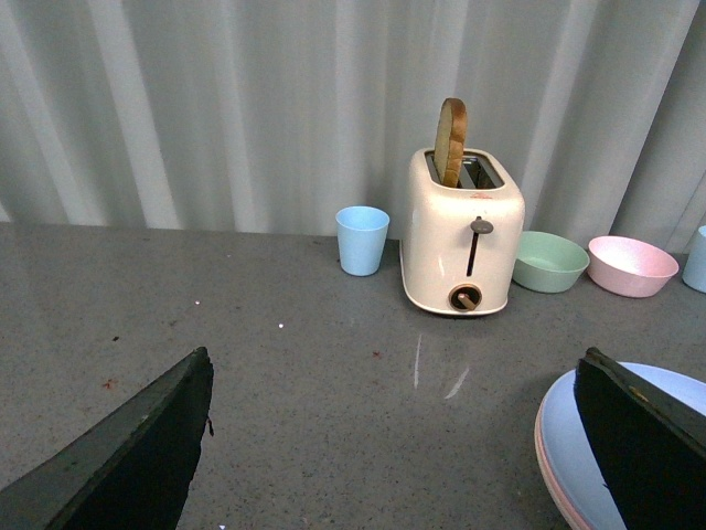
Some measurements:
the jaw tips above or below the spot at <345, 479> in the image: above
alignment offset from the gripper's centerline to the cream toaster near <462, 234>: 11.7cm to the right, 14.6cm down
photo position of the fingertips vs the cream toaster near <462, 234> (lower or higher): lower
